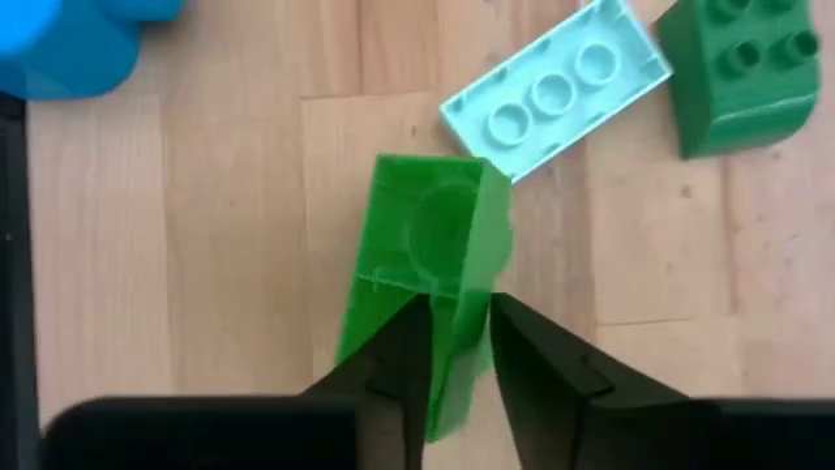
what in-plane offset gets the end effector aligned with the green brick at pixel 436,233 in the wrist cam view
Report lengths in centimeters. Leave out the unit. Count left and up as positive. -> 0.6, 2.1
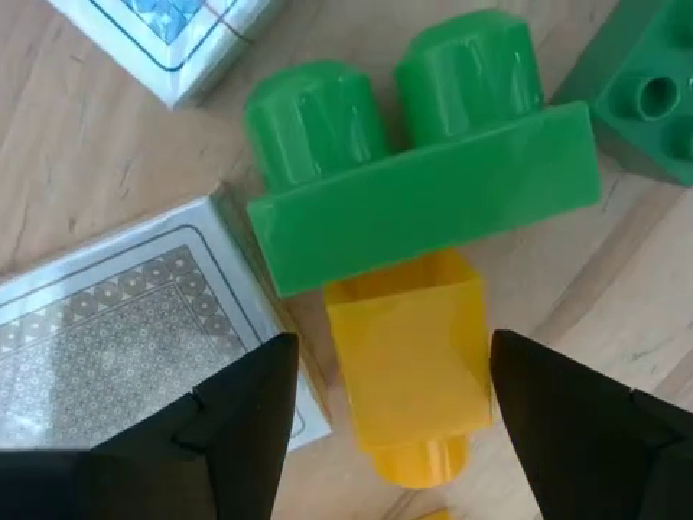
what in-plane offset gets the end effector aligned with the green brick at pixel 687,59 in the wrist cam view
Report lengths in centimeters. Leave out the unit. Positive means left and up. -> -5.1, 6.2
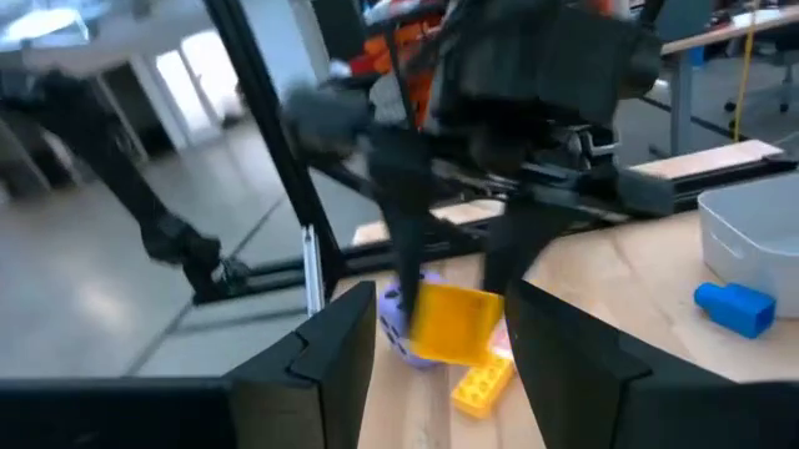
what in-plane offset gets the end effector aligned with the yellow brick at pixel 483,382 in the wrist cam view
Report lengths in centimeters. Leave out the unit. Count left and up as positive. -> -7.1, -22.5
